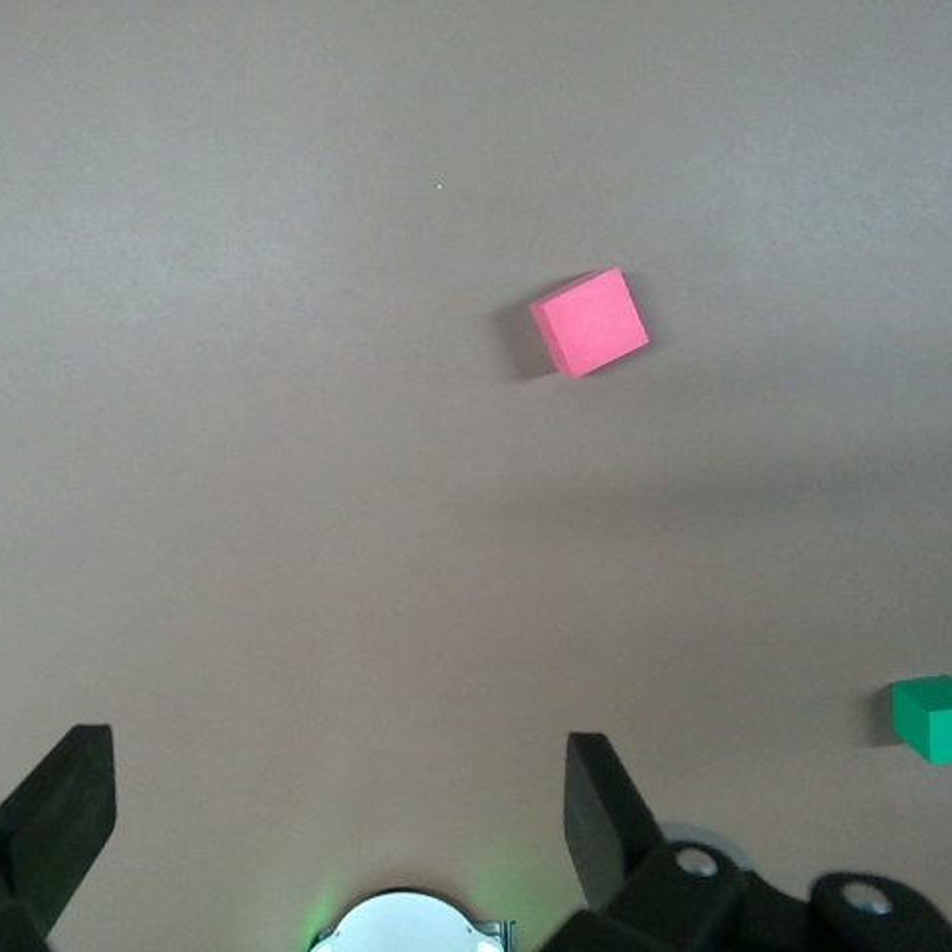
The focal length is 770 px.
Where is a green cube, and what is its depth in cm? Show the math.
Pixel: (941, 714)
Opposite edges: (943, 677), (943, 762)
Span in pixels = 762 − 677 = 85 px
Actual span ≈ 7.1 cm
Depth = focal length × actual span / span in pixels = 770 × 7.1 / 85 = 64.3 cm
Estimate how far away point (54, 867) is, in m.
0.125
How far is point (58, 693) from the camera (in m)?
0.693
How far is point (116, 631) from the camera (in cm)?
67.7
